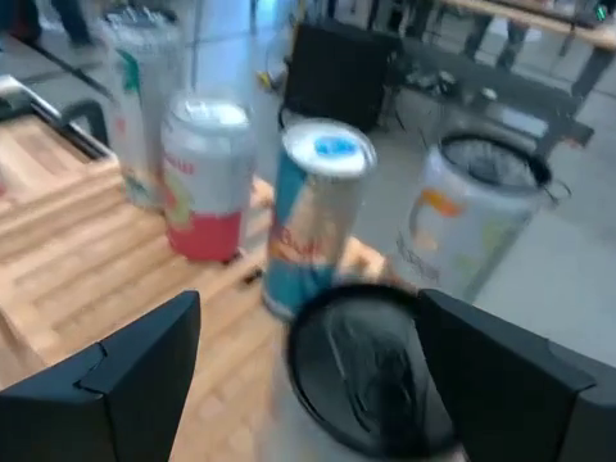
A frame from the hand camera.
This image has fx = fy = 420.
Looking at the surface at (64, 32) and the surface at (345, 343), the camera sits closer to the surface at (345, 343).
The distance from the camera to the surface at (397, 207) is 2.16m.
Judging by eye, the surface at (394, 32) is 2.60m from the camera.
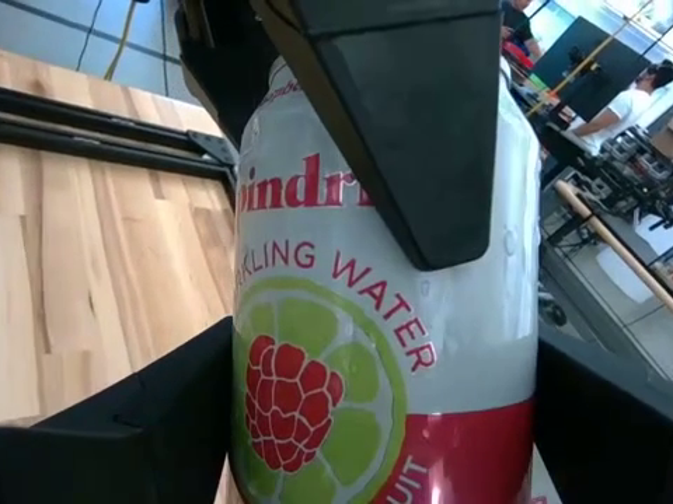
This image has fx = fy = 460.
Looking at the surface at (135, 168) and the surface at (644, 219), the camera sits closer to the surface at (135, 168).
The distance from the camera to the surface at (232, 83) is 0.14m.
Judging by eye, the surface at (32, 384) is 0.34m from the camera.
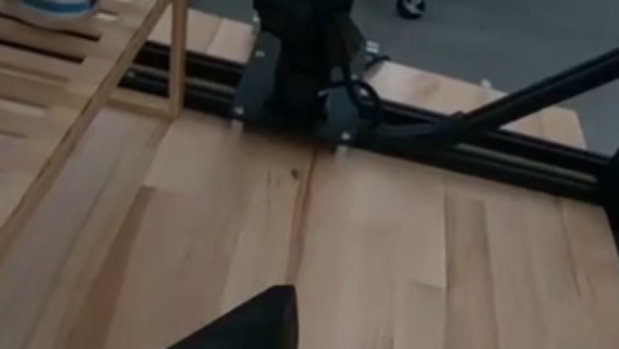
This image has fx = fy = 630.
Looking at the surface at (533, 18) and the surface at (508, 153), the camera sits closer to the surface at (508, 153).
The distance from the camera to the surface at (141, 155) is 0.60m.
Judging by eye, the surface at (496, 161) is 0.67m from the camera.
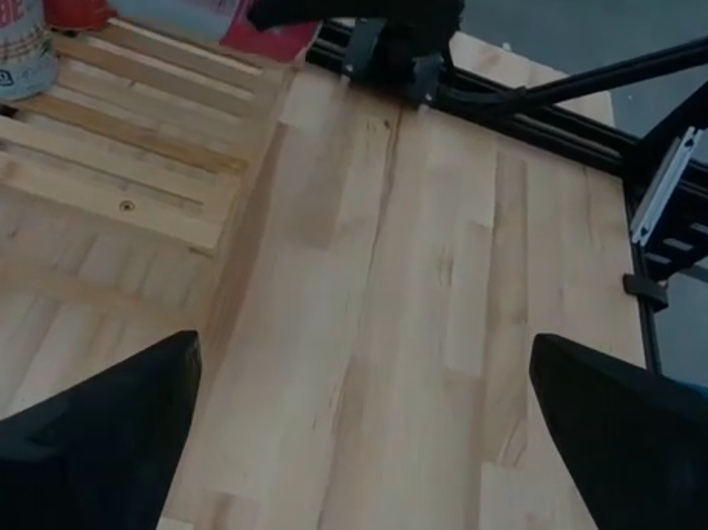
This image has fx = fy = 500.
Looking at the surface at (56, 493) and the surface at (620, 79), the camera sits closer to the surface at (56, 493).
The distance from the camera to the surface at (113, 416) is 0.07m.
Judging by eye, the surface at (14, 287) is 0.40m from the camera.
